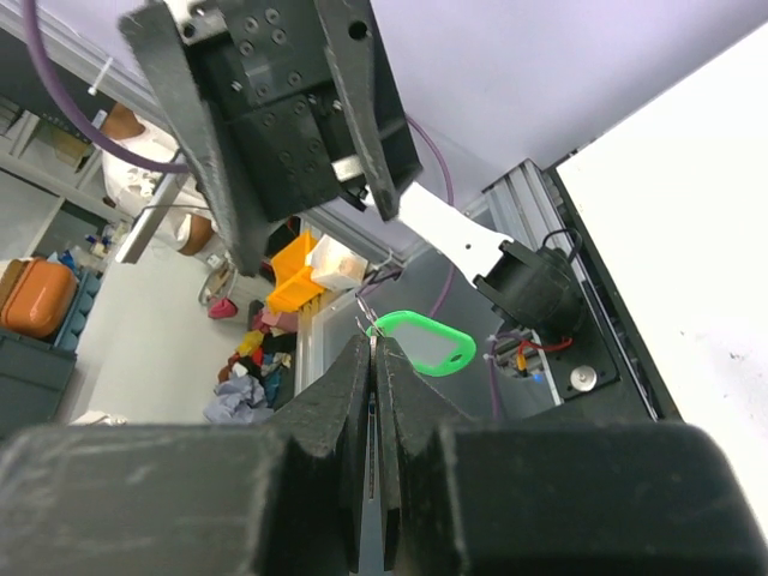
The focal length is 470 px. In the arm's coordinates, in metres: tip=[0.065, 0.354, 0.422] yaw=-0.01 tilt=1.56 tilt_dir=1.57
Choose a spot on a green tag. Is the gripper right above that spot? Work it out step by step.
Green tag: at (438, 351)
Spot straight below the gripper: (739, 543)
Error right in the picture ≈ 0.005 m (measured in the arm's xy plane; from this camera angle, the point appears left of the landing spot)
Error up in the picture ≈ 0.009 m
Picture right, in the arm's axes = (cos(yaw), sin(yaw)) = (cos(-0.01), sin(-0.01)) = (1.000, -0.010)
Picture up, in the arm's axes = (-sin(yaw), cos(yaw)) = (0.010, 1.000)
Move = error right * picture right + error up * picture up = 0.005 * (1.000, -0.010) + 0.009 * (0.010, 1.000) = (0.005, 0.009) m
Goal = tip + move = (0.065, 0.354) + (0.005, 0.009) = (0.070, 0.363) m
Length of the move = sqrt(0.005^2 + 0.009^2) = 0.010 m
Lined up (within 0.02 m)? 0.010 < 0.02, so yes
